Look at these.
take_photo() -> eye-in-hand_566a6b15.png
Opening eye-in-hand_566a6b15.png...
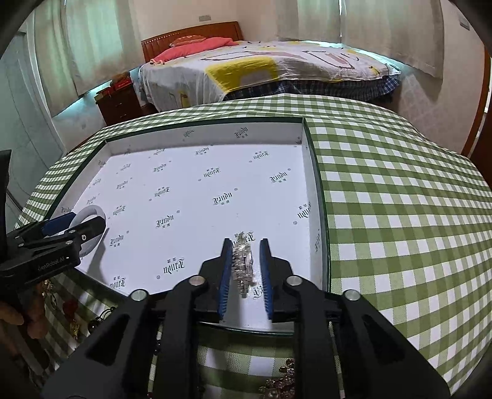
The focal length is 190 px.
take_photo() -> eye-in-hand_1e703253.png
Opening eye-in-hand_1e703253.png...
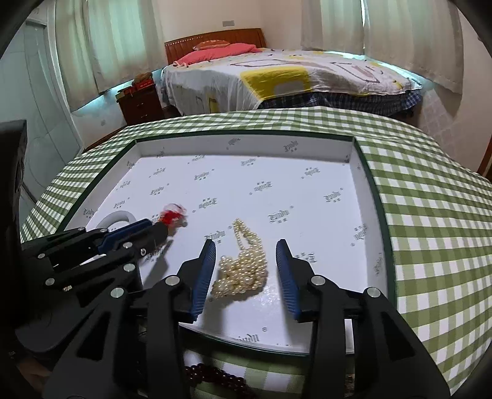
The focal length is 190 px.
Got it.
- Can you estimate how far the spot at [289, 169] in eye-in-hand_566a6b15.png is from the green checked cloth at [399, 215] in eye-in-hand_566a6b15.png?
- 0.127 m.
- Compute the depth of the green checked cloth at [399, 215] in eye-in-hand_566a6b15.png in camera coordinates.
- 0.140 m.
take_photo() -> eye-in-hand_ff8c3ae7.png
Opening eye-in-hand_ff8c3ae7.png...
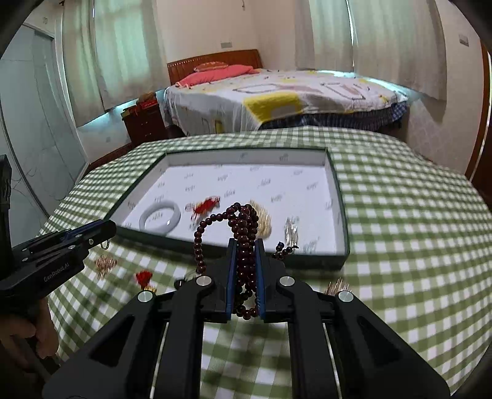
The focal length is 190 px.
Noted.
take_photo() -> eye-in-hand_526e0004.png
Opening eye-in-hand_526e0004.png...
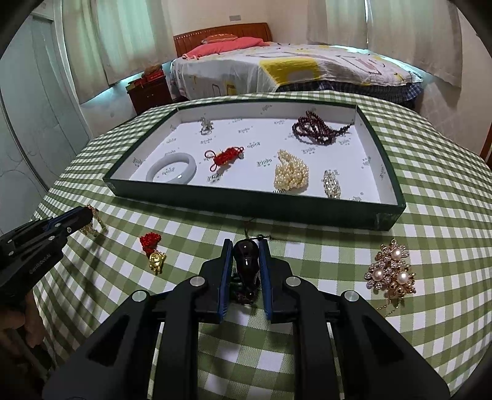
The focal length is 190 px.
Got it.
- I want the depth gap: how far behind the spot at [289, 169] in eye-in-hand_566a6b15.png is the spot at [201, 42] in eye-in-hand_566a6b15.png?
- 1.314 m.
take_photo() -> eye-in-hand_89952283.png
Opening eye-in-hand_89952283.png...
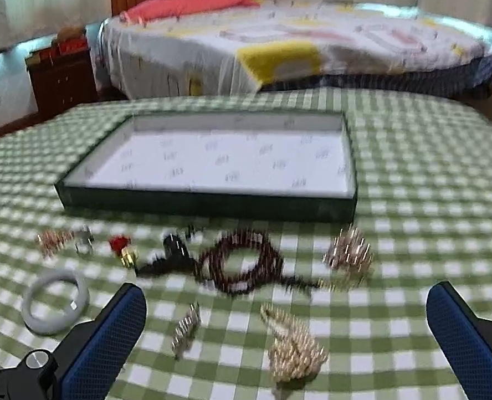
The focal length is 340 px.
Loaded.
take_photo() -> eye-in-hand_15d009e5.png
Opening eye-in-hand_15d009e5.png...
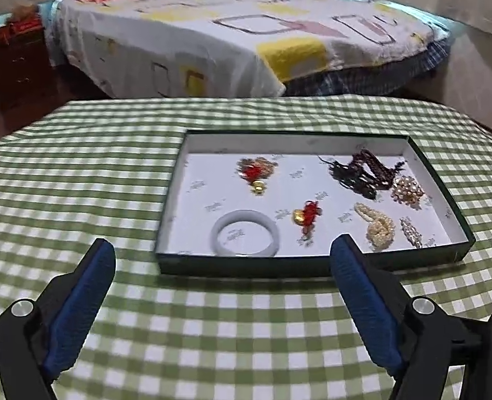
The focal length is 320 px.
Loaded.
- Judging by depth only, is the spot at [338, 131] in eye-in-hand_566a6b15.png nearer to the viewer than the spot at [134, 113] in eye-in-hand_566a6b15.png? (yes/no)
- Yes.
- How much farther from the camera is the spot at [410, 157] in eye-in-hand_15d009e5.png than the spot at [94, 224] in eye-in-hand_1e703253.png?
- 0.231 m.
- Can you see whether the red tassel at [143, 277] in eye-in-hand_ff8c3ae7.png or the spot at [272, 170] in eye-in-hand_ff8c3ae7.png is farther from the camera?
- The spot at [272, 170] in eye-in-hand_ff8c3ae7.png.
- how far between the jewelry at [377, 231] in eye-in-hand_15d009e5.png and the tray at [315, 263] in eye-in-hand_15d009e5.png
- 0.091 m.
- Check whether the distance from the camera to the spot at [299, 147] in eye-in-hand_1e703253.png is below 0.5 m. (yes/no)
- Yes.
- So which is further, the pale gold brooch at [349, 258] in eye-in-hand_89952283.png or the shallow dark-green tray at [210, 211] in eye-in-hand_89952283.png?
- The shallow dark-green tray.
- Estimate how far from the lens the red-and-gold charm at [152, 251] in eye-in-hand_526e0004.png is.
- 0.153 m.
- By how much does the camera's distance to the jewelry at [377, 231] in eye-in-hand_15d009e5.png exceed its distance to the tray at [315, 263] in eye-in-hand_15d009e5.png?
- 0.042 m.
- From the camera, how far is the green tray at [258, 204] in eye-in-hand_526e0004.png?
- 0.150 m.
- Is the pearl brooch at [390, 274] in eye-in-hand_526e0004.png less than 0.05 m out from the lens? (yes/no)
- No.
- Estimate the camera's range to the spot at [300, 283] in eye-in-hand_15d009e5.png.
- 0.290 m.
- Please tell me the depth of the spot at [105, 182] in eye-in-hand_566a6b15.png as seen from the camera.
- 0.225 m.
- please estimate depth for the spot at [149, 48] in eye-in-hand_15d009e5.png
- 0.880 m.
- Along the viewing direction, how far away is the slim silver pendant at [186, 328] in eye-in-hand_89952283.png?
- 0.231 m.
